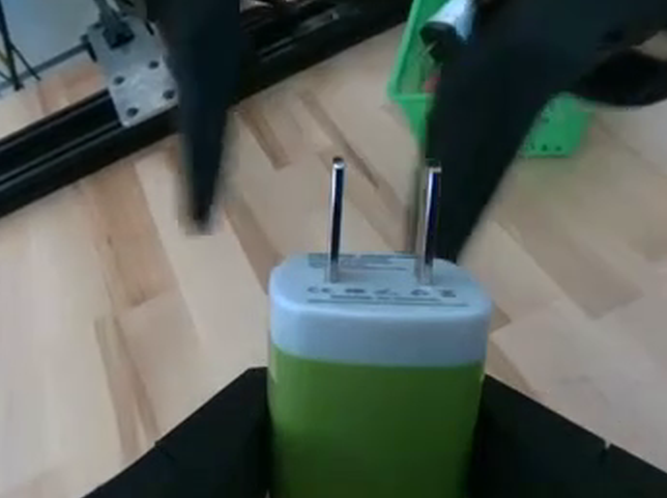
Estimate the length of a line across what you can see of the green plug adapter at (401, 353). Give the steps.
Real size ≈ 2.7 cm
Edge pixels: (270, 350), (486, 355)
Size in pixels = √((486 - 270)² + (355 - 350)²) = 216 px
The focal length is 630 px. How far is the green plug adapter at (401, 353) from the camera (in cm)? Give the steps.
Depth = focal length · real size / size in pixels = 630 · 2.7 / 216 = 7.9 cm
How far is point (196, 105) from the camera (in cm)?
11.5
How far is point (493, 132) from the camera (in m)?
0.13
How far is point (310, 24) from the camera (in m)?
0.48
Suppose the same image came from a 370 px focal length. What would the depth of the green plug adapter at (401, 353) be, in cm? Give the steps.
Depth = focal length · real size / size in pixels = 370 · 2.7 / 216 = 4.6 cm
